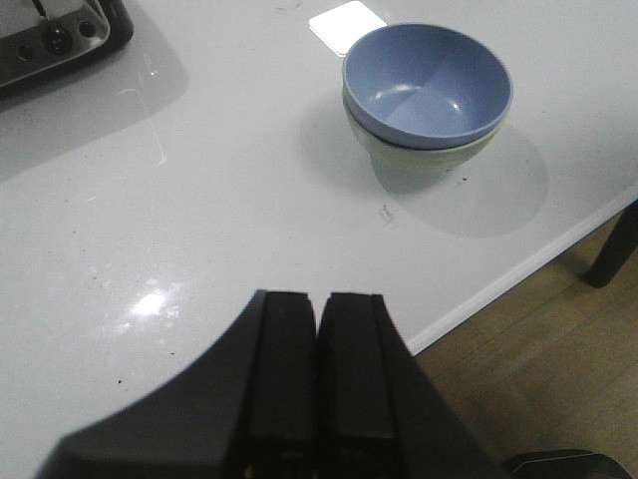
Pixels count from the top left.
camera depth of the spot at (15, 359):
34.6 cm
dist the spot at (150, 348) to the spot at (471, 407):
84.7 cm
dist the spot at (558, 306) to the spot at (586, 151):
80.9 cm
